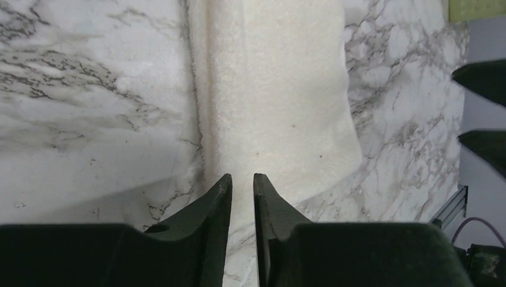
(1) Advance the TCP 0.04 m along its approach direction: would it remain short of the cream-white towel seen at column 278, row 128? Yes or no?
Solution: Yes.
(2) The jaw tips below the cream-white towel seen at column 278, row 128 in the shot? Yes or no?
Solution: Yes.
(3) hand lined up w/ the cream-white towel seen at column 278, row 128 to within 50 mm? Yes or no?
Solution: Yes.
